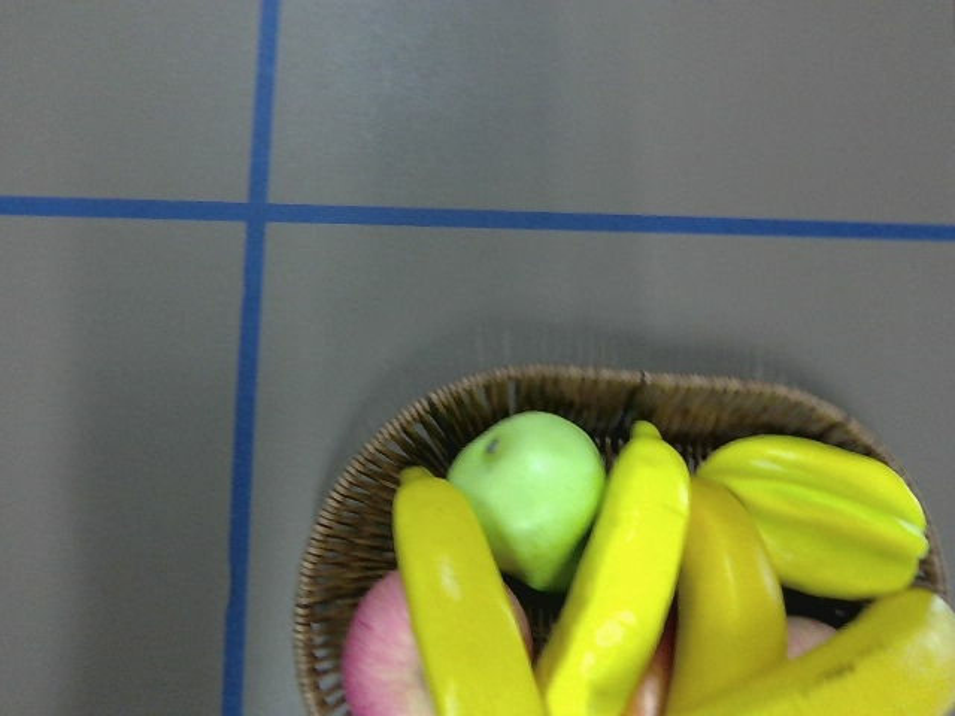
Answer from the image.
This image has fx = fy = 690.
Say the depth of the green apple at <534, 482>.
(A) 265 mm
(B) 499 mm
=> (A) 265 mm
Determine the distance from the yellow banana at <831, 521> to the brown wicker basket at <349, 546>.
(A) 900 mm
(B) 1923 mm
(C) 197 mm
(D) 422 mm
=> (C) 197 mm
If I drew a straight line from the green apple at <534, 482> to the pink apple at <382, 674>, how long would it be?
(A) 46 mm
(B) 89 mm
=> (B) 89 mm
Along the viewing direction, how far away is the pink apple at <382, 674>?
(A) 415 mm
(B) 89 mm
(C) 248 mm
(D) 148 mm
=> (C) 248 mm
